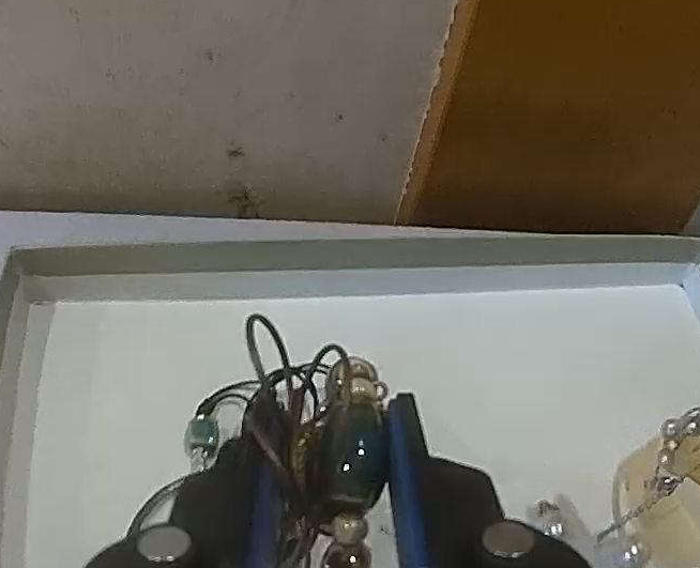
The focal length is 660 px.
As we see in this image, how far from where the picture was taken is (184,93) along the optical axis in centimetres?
26.1

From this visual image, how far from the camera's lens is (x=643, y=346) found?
26.4cm

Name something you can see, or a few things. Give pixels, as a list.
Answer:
- chain [685,447]
- beaded cord necklace [352,464]

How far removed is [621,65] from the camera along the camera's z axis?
25.0 centimetres

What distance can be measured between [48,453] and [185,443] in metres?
0.046

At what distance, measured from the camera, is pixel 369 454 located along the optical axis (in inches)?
4.63

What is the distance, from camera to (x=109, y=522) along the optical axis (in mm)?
184

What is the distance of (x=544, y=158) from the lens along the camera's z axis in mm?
288

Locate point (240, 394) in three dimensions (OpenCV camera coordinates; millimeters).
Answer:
(-38, 38, 222)

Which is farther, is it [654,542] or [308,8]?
[308,8]

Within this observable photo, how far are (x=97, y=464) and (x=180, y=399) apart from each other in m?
0.037

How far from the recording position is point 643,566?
192 mm

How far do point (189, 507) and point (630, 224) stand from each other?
0.301 m

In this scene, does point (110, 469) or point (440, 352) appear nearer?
point (110, 469)

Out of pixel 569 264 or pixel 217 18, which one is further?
pixel 569 264

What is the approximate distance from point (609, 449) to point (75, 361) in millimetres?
198

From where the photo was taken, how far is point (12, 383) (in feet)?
0.659

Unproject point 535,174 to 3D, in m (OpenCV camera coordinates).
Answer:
(0.086, -0.050, 0.295)
